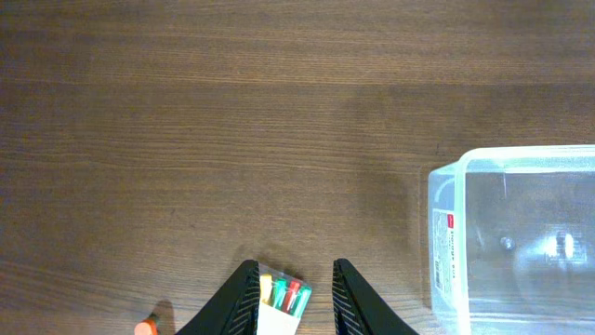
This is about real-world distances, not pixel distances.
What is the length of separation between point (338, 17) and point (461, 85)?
0.17m

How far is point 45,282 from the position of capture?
35.6 cm

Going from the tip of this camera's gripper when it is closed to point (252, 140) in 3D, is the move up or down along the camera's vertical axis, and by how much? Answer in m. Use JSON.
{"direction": "up", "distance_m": 0.066}

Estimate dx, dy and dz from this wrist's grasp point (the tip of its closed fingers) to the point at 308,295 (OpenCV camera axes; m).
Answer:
(0.011, 0.101, 0.225)

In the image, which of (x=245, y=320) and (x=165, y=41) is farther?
(x=165, y=41)

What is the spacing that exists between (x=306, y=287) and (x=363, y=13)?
324mm

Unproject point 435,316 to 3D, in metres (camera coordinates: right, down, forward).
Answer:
(0.150, 0.163, 0.329)

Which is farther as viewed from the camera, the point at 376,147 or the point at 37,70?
the point at 37,70

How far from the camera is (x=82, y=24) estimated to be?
382 mm

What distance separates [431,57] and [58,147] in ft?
1.53

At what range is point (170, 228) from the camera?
35.3 centimetres

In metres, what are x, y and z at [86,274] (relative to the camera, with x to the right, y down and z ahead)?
(-0.251, 0.125, 0.354)

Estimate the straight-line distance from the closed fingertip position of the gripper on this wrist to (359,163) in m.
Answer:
0.27

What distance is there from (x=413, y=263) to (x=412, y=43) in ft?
0.84

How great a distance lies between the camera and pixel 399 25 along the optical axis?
0.36 m

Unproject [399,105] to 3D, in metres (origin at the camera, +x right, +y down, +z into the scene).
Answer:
(0.117, -0.073, 0.351)

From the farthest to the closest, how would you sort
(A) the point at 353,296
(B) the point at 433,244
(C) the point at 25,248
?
(C) the point at 25,248 > (B) the point at 433,244 > (A) the point at 353,296

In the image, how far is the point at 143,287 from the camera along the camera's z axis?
34.9cm

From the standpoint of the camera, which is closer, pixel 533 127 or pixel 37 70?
pixel 533 127

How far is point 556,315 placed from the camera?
323 mm

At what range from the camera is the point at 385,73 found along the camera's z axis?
1.164 feet

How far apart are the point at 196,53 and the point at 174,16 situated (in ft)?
0.19

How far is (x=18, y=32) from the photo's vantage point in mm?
386

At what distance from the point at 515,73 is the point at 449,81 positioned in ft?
0.25

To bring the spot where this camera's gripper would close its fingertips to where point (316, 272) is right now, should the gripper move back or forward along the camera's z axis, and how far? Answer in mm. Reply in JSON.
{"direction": "forward", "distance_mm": 244}

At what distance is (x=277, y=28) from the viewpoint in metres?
0.37

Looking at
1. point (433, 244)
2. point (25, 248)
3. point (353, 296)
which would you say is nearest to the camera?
point (353, 296)
